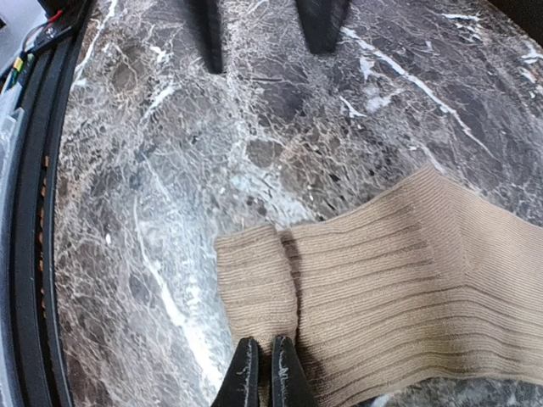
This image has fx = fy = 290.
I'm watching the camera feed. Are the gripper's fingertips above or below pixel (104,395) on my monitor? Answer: above
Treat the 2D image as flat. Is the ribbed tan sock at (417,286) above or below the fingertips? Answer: above
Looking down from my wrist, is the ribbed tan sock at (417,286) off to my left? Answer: no
